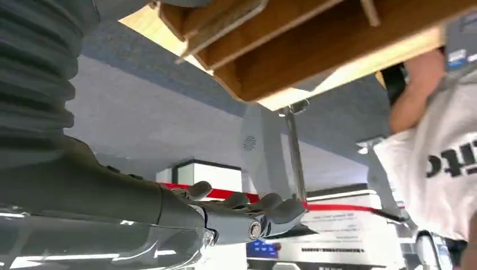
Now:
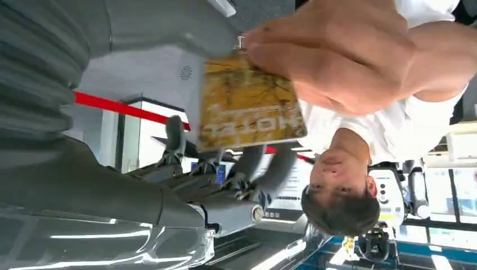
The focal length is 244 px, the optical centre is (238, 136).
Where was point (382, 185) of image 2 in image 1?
out of view
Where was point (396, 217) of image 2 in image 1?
out of view
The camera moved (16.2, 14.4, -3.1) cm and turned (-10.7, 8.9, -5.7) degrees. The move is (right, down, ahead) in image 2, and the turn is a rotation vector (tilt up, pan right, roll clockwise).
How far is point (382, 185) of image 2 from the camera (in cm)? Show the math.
Match in image 1: out of view, so can't triangulate
Estimated depth: about 159.6 cm
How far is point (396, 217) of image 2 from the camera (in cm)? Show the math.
Match in image 1: out of view, so can't triangulate
Estimated depth: about 157.9 cm
